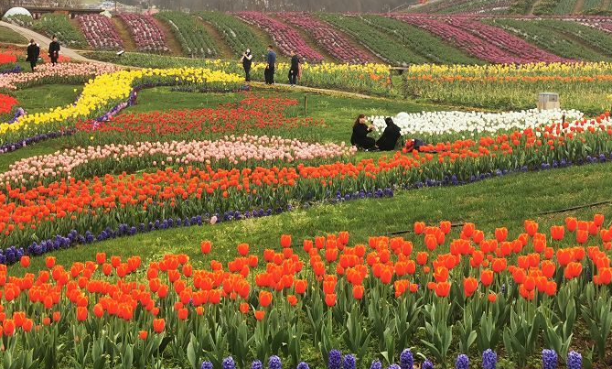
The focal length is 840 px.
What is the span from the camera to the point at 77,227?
13639mm

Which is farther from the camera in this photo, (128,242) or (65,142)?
(65,142)

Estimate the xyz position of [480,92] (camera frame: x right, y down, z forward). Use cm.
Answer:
(713, -373, 3432)

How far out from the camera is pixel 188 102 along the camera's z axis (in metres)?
31.6

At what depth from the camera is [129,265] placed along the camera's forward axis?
833cm

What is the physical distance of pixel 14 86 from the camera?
3530 centimetres

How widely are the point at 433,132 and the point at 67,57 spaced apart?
30907 mm

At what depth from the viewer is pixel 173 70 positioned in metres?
38.3

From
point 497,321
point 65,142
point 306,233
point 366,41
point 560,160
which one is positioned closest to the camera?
point 497,321

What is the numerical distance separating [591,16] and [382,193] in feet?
208

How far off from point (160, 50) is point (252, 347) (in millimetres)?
49329

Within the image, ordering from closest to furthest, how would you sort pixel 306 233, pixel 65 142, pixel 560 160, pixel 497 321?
pixel 497 321 → pixel 306 233 → pixel 560 160 → pixel 65 142

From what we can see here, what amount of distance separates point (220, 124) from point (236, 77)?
13.3 metres

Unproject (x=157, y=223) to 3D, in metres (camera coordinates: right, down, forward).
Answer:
(-2.51, 0.67, 14.26)

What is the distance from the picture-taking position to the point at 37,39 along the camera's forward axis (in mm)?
56255

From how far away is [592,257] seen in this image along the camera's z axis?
7952mm

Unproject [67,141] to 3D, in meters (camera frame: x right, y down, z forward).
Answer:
(-6.59, -1.19, 23.19)

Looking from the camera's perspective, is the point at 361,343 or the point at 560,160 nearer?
the point at 361,343

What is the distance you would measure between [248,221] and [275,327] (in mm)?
6894

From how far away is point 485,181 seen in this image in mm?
15678

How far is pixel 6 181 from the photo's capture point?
16.7 meters

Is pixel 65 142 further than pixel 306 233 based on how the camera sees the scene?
Yes

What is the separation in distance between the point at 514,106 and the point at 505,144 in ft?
49.0
